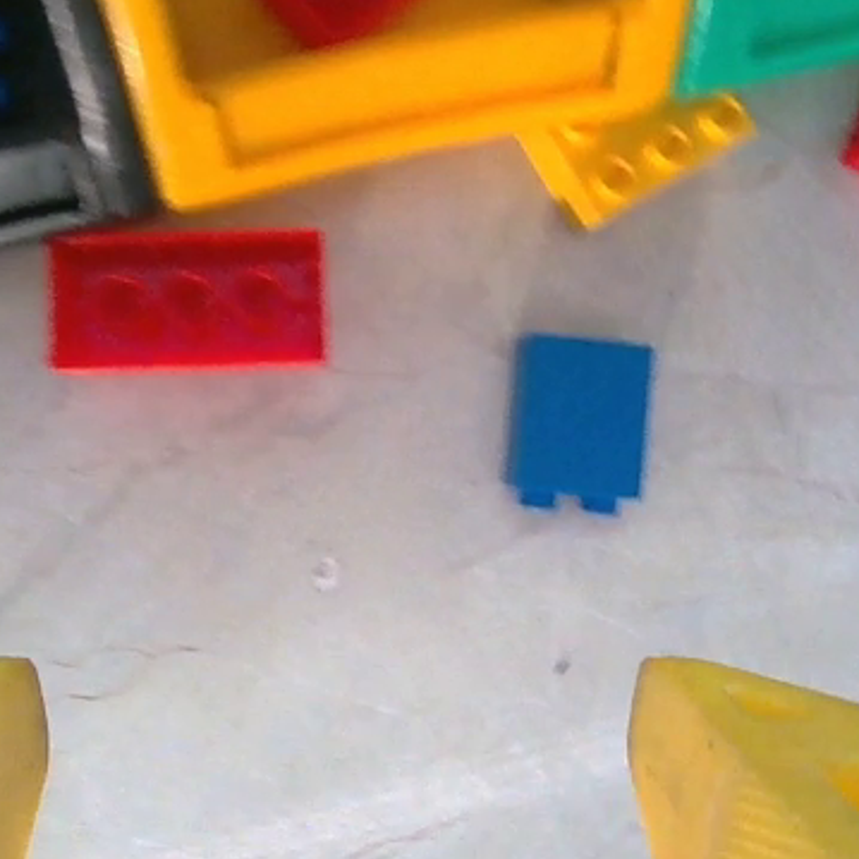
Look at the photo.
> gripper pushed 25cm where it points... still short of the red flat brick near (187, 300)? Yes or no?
no
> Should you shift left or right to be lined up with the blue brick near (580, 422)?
right
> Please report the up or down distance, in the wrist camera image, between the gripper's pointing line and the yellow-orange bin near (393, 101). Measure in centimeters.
up: 3.2cm
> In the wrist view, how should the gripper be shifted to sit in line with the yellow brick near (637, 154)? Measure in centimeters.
right: 7.4cm, up: 1.6cm
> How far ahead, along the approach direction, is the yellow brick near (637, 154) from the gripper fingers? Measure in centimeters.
approximately 15.9cm
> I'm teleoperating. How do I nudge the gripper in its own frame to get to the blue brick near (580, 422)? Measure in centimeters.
right: 6.0cm, down: 4.3cm, forward: 13.1cm
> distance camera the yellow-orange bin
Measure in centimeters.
approximately 20.6cm
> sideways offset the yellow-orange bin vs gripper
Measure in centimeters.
right: 1.3cm
